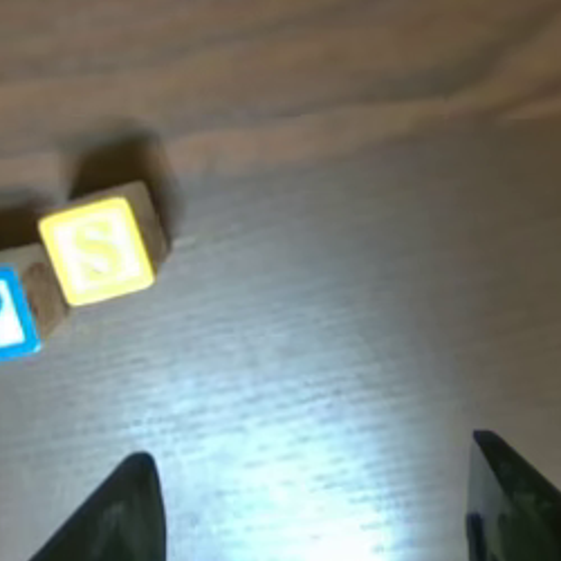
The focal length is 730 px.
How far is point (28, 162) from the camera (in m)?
0.258
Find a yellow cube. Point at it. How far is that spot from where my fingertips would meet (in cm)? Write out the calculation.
Where the fingertips would meet: at (292, 504), depth ≈ 9.5 cm
Yellow cube: at (104, 236), depth ≈ 23.1 cm
Forward = object depth − fingertip depth = 23.1 − 9.5 = 13.6 cm
Right of the fingertips ≈ -6.0 cm
Down from the fingertips ≈ -3.5 cm
Distance = √(forward² + right² + down²) = √(13.6² + (-6.0)² + (-3.5)²) = 15.3 cm
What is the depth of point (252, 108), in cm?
25.3
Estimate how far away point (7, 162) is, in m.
0.258
